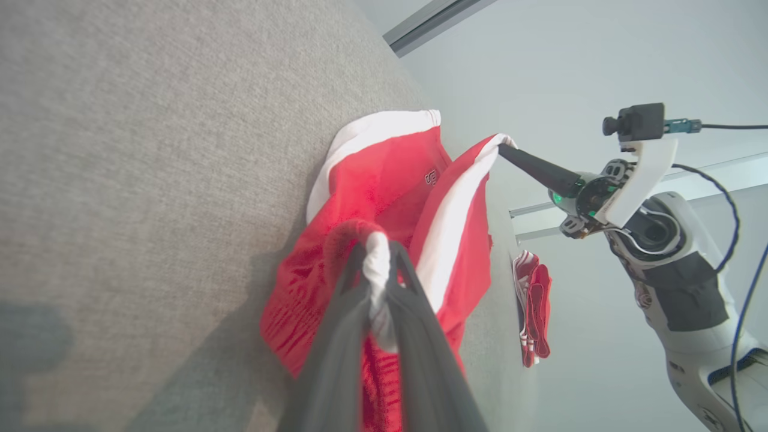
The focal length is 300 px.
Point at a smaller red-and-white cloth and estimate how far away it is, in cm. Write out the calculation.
Location: (534, 306)
Endpoints: (529, 252), (541, 358)
Apparent span = sqrt((541 - 529)**2 + (358 - 252)**2) = 107 px
Physical span ~ 17.1 cm
Distance = focal length * physical span / apparent span = 300 * 17.1 / 107 = 47.9 cm
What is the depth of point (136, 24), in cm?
10.4
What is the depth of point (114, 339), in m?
0.083
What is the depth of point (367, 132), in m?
0.203
